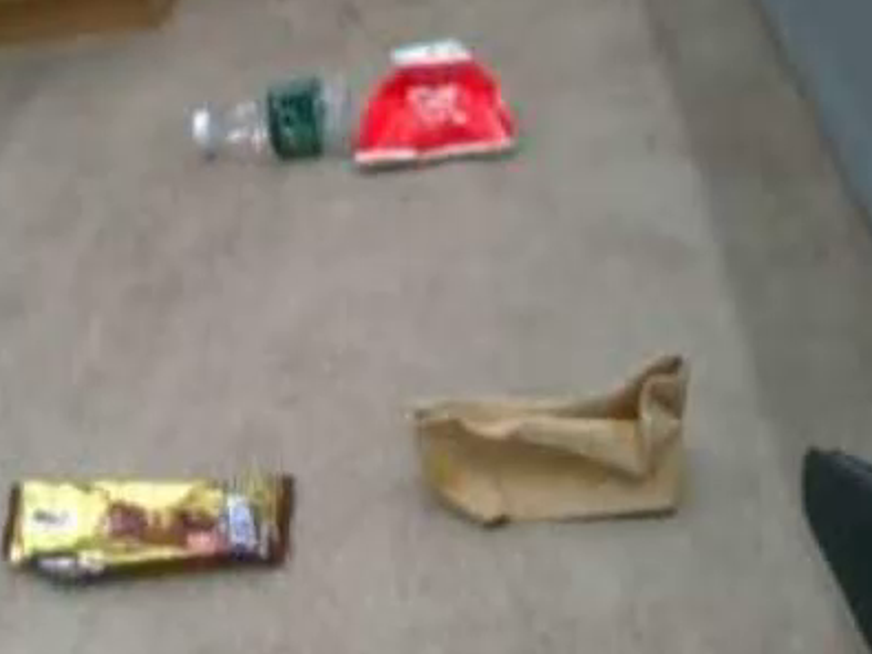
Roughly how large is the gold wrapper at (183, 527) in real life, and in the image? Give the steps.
Physical size: about 20.2 cm
Endpoints: (7, 531), (287, 525)
Size in pixels = sqrt((287 - 7)^2 + (531 - 525)^2) = 280 px
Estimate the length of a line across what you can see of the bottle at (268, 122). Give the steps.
Physical size: about 18.0 cm
Endpoints: (190, 135), (352, 110)
Size in pixels = sqrt((352 - 190)^2 + (135 - 110)^2) = 164 px
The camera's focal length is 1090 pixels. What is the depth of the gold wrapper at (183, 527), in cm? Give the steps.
Distance from the camera = focal length * physical size / size in pixels = 1090 * 20.2 / 280 = 78.6 cm
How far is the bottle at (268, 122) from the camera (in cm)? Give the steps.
Distance from the camera = focal length * physical size / size in pixels = 1090 * 18.0 / 164 = 119.6 cm
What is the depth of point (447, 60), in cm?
114.9
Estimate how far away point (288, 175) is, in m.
1.175
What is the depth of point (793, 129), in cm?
107.1
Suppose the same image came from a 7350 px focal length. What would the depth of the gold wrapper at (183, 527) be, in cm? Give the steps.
Distance from the camera = focal length * physical size / size in pixels = 7350 * 20.2 / 280 = 530.2 cm
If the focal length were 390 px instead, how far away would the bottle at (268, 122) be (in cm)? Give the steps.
Distance from the camera = focal length * physical size / size in pixels = 390 * 18.0 / 164 = 42.8 cm
